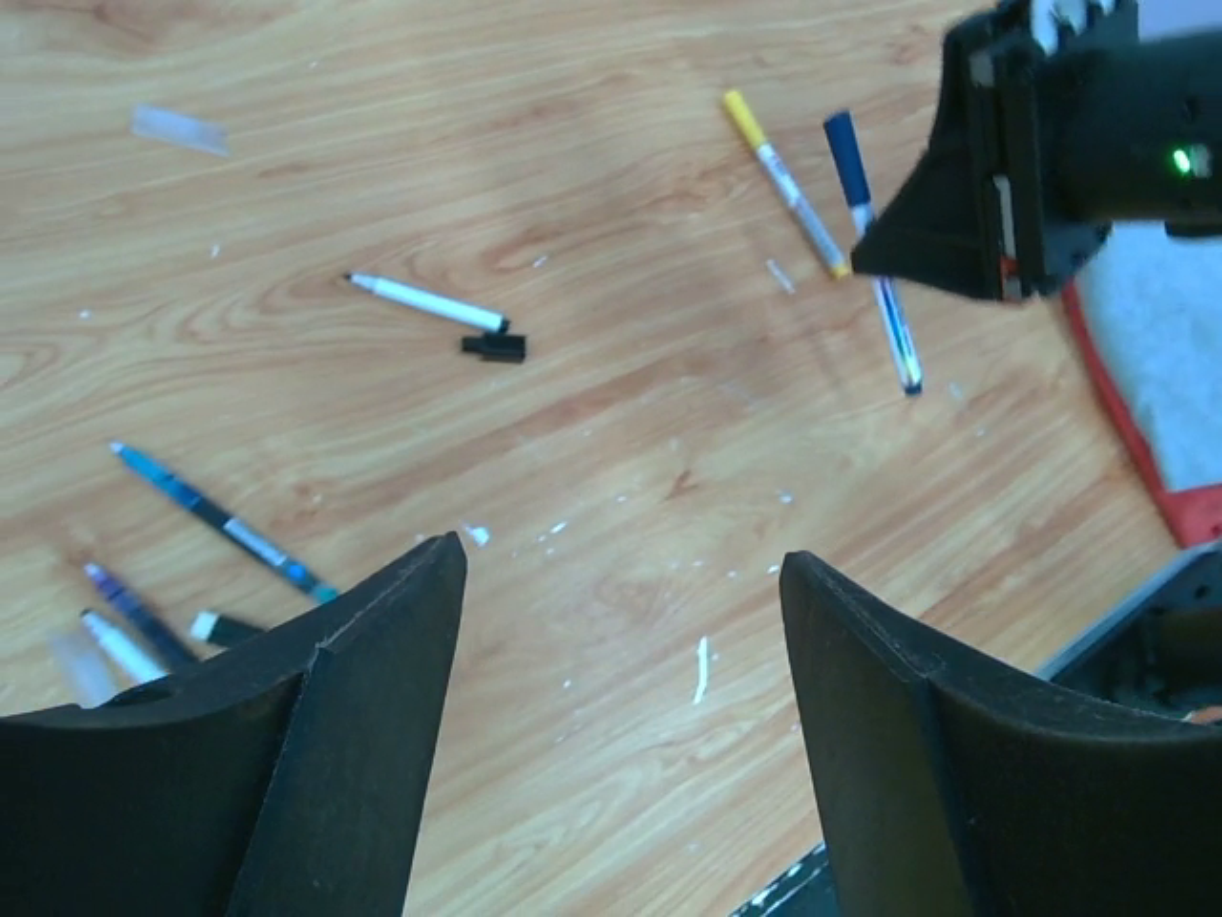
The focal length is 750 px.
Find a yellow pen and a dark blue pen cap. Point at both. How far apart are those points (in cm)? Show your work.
Yellow pen: at (736, 104), depth ≈ 48.6 cm
Dark blue pen cap: at (842, 138), depth ≈ 32.9 cm
Gap across the image ≈ 9.5 cm
Depth gap = 48.6 - 32.9 = 15.7 cm
Total distance = √(gap across the image² + depth gap²) = √(9.5² + 15.7²) = 18.4 cm
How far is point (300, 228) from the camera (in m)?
0.382
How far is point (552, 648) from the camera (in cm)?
37.2
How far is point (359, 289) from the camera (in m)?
0.384
